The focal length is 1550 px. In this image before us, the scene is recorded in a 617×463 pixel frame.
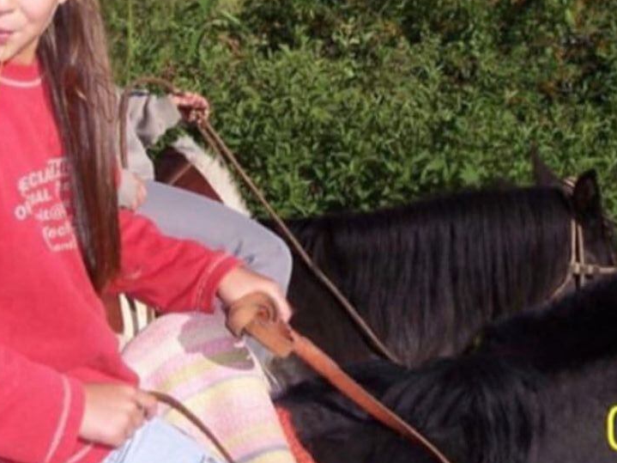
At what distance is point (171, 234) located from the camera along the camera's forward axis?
4.89m

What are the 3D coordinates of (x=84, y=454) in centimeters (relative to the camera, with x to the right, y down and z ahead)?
(-34, 34, 239)

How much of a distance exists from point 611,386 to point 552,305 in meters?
0.22

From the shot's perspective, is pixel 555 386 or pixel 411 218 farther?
pixel 411 218

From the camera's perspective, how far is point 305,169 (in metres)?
7.09

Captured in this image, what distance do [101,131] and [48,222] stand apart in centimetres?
24

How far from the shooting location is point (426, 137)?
704 centimetres

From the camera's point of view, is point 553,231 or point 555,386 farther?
point 553,231

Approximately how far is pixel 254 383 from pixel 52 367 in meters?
0.41

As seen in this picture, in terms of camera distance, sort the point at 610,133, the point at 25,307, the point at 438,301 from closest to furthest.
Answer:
the point at 25,307 < the point at 438,301 < the point at 610,133

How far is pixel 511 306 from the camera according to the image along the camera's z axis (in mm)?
5345

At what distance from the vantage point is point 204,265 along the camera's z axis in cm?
295

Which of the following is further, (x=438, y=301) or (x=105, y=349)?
(x=438, y=301)

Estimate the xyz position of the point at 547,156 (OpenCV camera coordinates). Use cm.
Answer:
(114, -36, 741)

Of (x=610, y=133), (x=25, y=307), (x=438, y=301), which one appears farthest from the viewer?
(x=610, y=133)

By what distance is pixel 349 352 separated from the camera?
5.20 m

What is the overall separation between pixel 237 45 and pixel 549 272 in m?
3.44

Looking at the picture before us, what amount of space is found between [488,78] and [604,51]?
0.91m

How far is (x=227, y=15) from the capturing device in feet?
28.7

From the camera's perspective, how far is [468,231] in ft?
17.5

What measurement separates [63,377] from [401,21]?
22.6 feet

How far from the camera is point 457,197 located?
5415mm

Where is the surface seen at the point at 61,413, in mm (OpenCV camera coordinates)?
(-368, 271, 2306)
